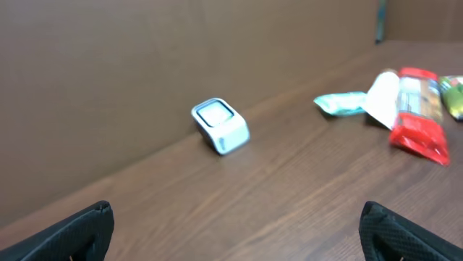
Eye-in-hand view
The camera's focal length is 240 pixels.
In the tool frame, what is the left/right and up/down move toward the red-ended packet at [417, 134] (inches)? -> right 12, down 4
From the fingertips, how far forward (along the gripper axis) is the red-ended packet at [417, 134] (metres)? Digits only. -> 0.28
